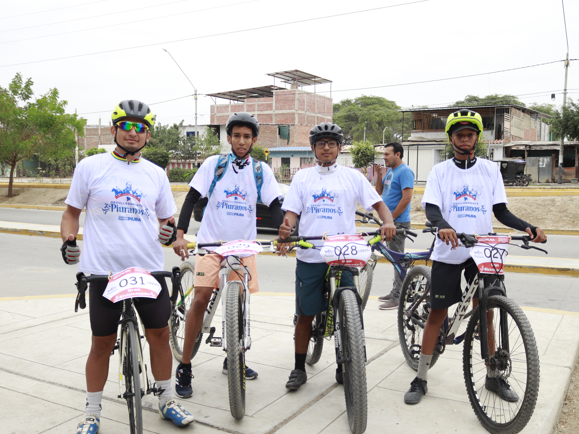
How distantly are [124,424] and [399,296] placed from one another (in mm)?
3078

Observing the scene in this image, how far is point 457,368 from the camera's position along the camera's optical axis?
4.25 meters

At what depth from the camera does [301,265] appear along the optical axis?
147 inches

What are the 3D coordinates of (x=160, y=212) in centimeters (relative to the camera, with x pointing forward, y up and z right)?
(341, 3, -86)

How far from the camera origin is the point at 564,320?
5371 mm

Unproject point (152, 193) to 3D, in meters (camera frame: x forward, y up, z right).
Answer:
(3.28, 0.15, -0.88)

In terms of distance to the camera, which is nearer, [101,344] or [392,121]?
[101,344]

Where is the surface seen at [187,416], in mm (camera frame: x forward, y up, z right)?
(3269, -1286, -659)

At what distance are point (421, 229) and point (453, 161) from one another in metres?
12.5

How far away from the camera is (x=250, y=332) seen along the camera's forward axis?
4614 millimetres

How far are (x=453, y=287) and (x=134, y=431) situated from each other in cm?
226

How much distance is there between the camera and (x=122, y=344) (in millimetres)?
3034

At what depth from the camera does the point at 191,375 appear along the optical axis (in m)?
3.83

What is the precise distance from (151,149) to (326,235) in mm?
46965

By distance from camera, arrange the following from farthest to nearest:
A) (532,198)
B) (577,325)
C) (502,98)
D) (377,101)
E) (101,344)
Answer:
1. (377,101)
2. (502,98)
3. (532,198)
4. (577,325)
5. (101,344)

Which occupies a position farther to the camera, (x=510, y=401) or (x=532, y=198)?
(x=532, y=198)

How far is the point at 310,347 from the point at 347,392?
1107 mm

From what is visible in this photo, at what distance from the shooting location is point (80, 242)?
1351cm

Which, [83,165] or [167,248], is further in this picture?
[167,248]

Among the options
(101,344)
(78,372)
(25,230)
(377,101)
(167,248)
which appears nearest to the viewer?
(101,344)

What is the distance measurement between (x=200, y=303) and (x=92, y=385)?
98 centimetres

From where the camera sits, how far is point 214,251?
11.5ft

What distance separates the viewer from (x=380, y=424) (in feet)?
10.8
